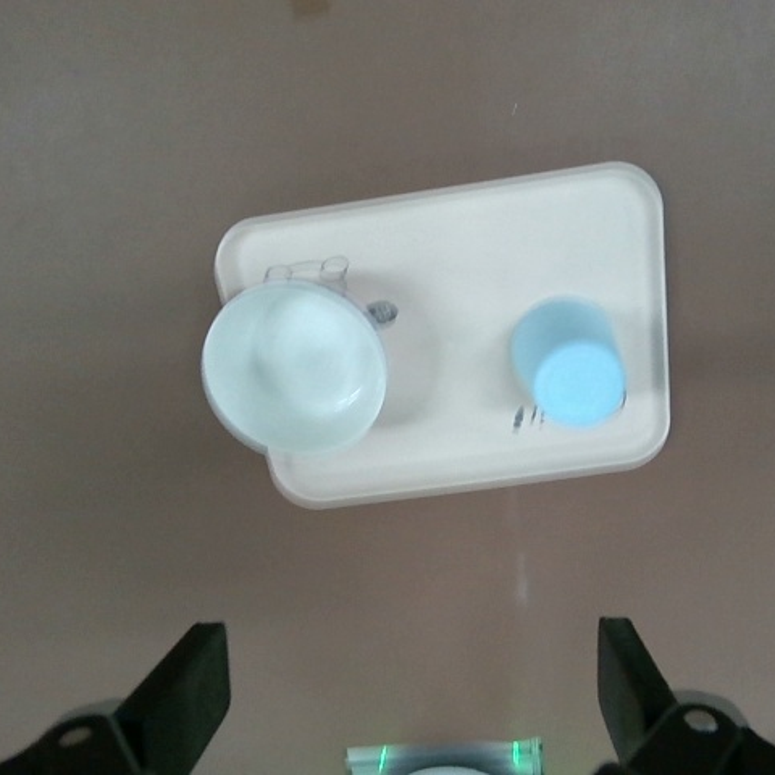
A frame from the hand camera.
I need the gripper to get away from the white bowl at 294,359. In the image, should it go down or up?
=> down
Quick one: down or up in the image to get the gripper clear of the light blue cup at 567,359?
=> down
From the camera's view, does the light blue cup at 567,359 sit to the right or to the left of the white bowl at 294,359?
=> right
